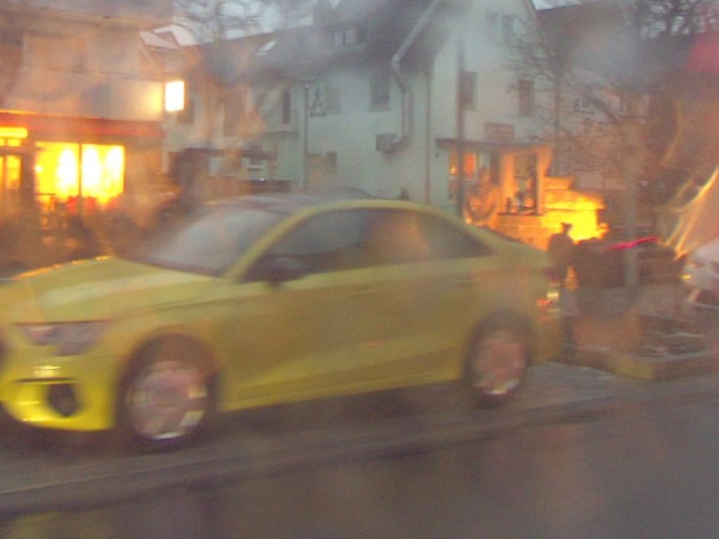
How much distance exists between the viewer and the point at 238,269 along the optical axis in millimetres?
5914

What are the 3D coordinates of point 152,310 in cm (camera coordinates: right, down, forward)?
(-119, 23, 554)

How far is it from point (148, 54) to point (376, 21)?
1539 centimetres

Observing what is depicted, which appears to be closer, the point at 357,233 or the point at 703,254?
the point at 357,233

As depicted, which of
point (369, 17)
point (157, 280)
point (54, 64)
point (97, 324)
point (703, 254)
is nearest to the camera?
point (97, 324)

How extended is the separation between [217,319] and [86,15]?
24.3 m

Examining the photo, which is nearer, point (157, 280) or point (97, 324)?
point (97, 324)

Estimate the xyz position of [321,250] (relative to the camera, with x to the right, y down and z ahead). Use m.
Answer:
(-0.26, -0.12, 6.37)

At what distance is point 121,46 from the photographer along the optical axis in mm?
28820

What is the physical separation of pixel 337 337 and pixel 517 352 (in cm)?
160

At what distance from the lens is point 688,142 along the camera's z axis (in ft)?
69.8

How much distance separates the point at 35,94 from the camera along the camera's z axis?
2536cm

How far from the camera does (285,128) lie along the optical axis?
1693 inches

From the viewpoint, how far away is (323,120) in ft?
138

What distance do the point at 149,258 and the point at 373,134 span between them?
3397 centimetres

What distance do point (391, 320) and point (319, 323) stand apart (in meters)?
0.58

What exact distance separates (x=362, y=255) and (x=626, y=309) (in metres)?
4.38

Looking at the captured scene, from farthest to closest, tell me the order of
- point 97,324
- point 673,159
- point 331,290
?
point 673,159 → point 331,290 → point 97,324

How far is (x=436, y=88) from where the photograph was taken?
38.4 meters

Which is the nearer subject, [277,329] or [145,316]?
[145,316]

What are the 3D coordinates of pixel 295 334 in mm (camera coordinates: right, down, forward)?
(-412, 389, 6183)

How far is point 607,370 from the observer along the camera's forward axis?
342 inches

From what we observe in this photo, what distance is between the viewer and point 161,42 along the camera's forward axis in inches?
2046
